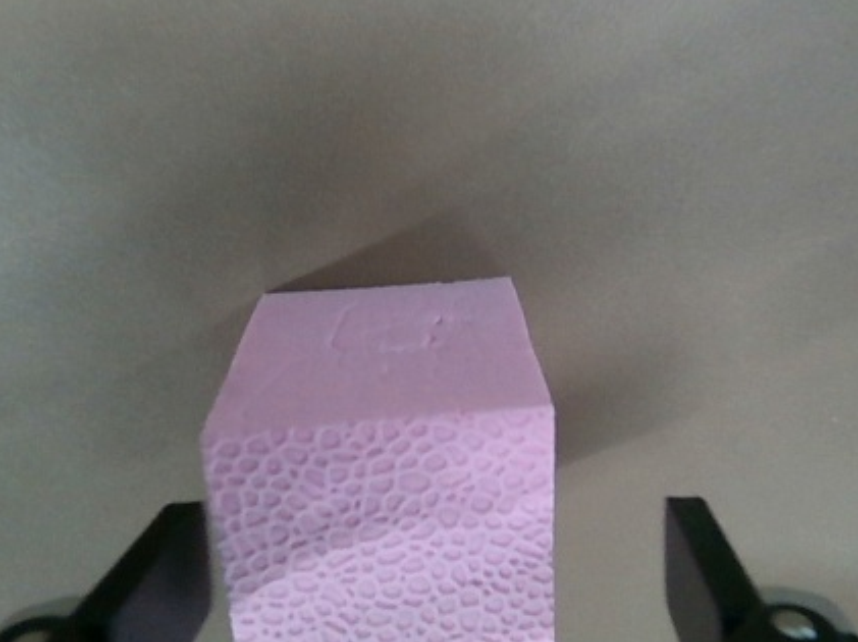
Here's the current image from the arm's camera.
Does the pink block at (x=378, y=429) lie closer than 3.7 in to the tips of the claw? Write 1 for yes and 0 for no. 1
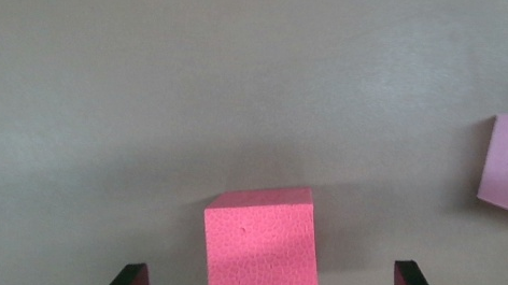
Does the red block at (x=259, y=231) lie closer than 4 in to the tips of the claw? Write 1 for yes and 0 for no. 1
